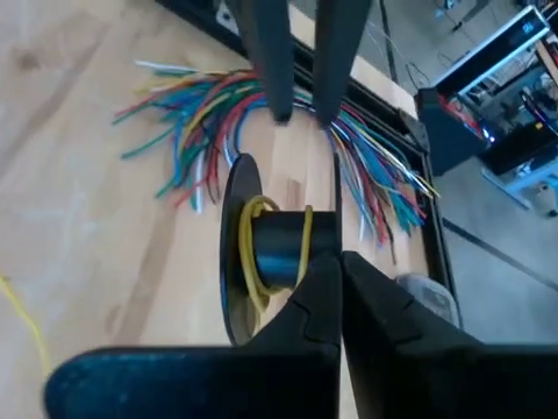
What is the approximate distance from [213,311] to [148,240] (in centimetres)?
6.7

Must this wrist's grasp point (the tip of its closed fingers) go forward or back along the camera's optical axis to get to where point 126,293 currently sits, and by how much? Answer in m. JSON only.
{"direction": "forward", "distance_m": 0.134}

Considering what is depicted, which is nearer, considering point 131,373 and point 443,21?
point 131,373

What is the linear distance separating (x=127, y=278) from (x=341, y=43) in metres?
0.20

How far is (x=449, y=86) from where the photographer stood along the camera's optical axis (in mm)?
2122

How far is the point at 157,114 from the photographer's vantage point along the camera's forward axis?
0.32 m

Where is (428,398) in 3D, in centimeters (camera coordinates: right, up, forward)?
(1.9, -2.4, 4.6)

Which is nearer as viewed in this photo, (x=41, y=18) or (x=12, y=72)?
(x=12, y=72)

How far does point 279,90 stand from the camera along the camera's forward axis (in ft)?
0.36

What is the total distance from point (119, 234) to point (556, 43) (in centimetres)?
382.1

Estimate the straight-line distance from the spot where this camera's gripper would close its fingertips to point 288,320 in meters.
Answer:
0.04

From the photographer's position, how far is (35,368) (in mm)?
201

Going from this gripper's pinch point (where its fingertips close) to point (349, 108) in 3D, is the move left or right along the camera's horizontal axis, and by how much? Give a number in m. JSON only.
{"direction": "right", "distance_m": 0.071}

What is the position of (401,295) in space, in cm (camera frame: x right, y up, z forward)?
(2.5, -1.7, 7.5)

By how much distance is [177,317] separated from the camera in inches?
9.97

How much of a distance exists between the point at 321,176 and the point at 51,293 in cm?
26.8

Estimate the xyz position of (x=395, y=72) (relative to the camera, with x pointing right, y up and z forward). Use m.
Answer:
(0.856, 0.999, 2.687)

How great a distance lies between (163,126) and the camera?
0.32 meters

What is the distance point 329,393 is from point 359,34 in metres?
0.10

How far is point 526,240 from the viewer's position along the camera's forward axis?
9.036 ft

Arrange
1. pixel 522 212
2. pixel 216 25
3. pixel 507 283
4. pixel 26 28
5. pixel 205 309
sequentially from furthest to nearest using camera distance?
pixel 522 212 > pixel 507 283 > pixel 216 25 > pixel 26 28 > pixel 205 309

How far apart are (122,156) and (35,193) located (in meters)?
0.06

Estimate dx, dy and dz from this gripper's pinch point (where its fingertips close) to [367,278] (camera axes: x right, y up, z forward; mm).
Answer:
(3, 2, -25)

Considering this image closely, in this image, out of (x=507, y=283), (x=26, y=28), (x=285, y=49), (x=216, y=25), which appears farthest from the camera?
(x=507, y=283)

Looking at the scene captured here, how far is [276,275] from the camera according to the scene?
0.13 m

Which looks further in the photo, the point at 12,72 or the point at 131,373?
the point at 12,72

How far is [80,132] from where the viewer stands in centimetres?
27.4
